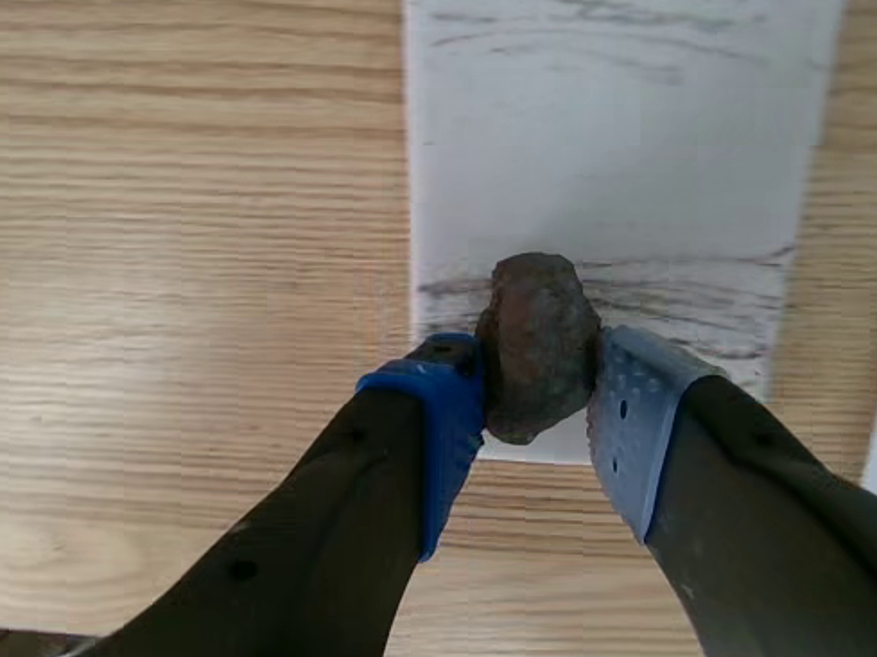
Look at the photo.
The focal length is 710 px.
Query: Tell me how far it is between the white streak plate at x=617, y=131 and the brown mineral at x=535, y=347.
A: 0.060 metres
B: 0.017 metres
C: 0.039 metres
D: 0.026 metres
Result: C
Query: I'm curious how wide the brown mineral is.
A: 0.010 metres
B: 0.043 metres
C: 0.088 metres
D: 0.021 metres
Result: D
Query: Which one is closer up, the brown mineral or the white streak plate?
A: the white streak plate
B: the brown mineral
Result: A
